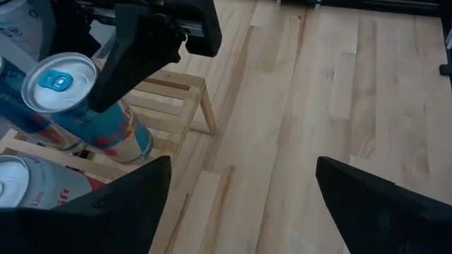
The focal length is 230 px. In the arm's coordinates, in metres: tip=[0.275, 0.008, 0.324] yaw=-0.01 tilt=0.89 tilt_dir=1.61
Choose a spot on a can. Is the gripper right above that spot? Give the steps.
Can: at (58, 82)
Where the gripper would land: (245, 238)
Offset right in the image ≈ -0.131 m
Offset up in the image ≈ 0.073 m
Image right, in the arm's axes = (cos(yaw), sin(yaw)) = (cos(-0.01), sin(-0.01)) = (1.000, -0.010)
Image up, in the arm's axes = (-sin(yaw), cos(yaw)) = (0.010, 1.000)
Move = offset right × image right + offset up × image up = -0.131 × (1.000, -0.010) + 0.073 × (0.010, 1.000) = (-0.130, 0.074) m
Goal = tip + move = (0.275, 0.008) + (-0.130, 0.074) = (0.145, 0.082) m
Length of the move = √((-0.130)² + 0.074²) = 0.150 m
Lined up (within 0.02 m)? 0.150 ≥ 0.02, so no
